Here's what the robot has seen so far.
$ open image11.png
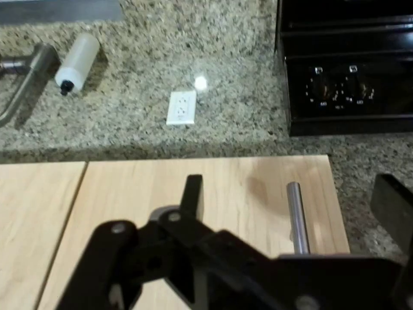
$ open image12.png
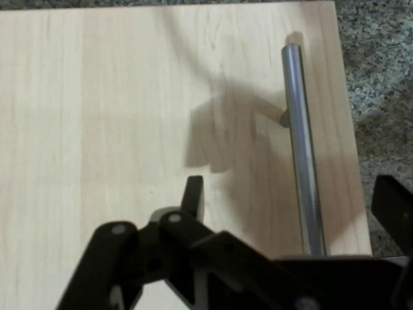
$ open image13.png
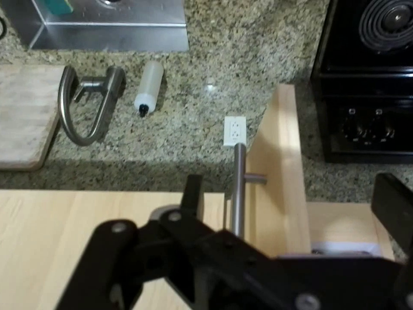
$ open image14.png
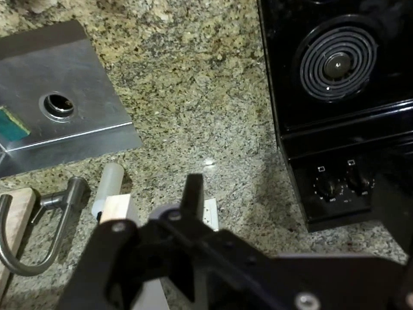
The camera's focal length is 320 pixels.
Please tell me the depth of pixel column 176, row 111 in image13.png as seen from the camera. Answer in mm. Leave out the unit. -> 1050
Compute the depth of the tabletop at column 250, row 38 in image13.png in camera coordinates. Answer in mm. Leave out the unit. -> 958
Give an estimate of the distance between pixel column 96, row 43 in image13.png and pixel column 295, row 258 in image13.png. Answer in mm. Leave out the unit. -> 1159
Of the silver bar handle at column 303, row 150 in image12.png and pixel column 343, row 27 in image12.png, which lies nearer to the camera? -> silver bar handle at column 303, row 150 in image12.png
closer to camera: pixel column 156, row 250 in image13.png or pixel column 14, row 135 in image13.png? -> pixel column 156, row 250 in image13.png
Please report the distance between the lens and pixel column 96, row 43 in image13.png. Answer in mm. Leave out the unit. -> 1104
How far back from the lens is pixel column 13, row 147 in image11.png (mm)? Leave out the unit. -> 791
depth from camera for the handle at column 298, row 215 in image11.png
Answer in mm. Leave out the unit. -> 236
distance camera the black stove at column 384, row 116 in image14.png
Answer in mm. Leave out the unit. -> 861
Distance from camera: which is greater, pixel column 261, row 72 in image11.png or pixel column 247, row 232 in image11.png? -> pixel column 261, row 72 in image11.png
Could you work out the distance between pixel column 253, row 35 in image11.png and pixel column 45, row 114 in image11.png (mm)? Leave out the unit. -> 598
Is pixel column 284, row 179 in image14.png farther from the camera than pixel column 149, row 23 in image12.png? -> yep
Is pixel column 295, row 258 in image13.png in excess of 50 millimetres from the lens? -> yep
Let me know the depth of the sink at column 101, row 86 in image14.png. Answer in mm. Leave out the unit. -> 1049
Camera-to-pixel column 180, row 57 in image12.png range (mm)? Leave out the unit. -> 216
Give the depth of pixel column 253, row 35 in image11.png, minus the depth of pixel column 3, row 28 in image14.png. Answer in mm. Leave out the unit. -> 123
